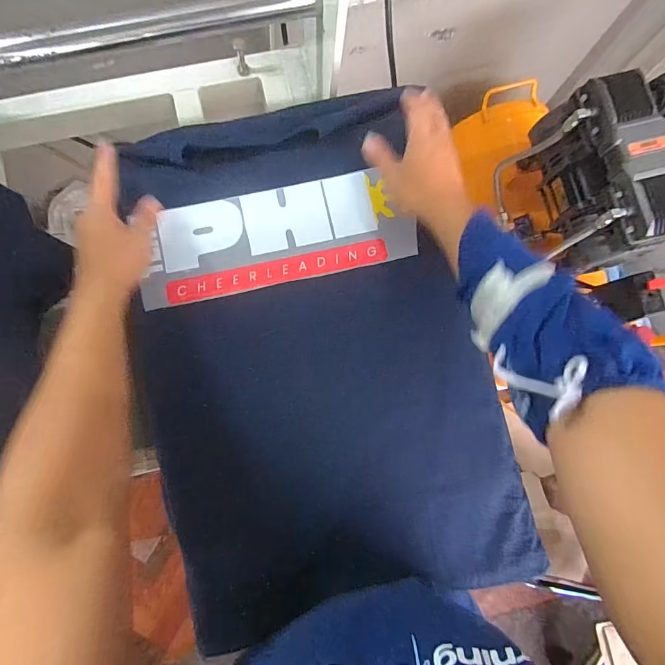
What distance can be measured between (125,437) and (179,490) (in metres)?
0.15

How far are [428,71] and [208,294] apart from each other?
2.538ft

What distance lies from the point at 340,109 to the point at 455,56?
590 millimetres

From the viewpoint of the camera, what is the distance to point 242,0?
20.05 inches

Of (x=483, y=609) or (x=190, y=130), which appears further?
(x=483, y=609)

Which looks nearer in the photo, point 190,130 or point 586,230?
point 190,130

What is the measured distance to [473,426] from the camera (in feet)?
1.60

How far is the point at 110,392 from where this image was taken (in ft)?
1.15

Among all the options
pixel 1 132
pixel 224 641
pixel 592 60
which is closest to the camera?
pixel 224 641

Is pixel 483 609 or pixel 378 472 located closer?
pixel 378 472

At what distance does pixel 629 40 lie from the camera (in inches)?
40.02

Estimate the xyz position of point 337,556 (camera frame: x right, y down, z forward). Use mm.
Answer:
(4, 259, 458)

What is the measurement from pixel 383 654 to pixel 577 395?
0.23 meters

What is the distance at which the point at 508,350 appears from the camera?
351mm

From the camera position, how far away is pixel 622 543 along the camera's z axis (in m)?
0.24

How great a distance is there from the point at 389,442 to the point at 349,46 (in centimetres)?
79.2

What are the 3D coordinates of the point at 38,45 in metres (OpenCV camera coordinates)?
(-0.341, -0.330, 0.467)

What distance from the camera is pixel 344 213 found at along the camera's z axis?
20.23 inches

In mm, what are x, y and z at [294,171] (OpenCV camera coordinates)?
(-50, -199, 515)

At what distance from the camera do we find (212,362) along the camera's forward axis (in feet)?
1.59

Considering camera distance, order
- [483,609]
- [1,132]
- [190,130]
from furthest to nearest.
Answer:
[483,609] > [1,132] > [190,130]

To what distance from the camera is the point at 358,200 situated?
517mm

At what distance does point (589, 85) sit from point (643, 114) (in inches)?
3.77
